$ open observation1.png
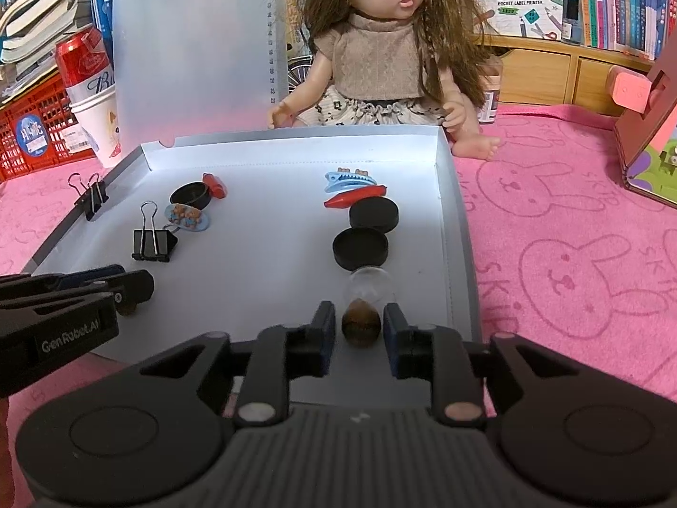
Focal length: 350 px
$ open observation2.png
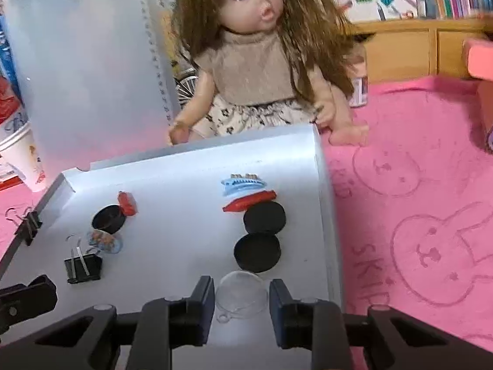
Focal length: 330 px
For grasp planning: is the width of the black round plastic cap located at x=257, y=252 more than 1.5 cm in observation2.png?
Yes.
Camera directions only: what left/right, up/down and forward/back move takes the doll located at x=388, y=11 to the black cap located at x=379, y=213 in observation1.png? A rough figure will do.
1 cm to the left, 17 cm down, 3 cm back.
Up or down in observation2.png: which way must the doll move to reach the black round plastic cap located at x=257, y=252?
Down.
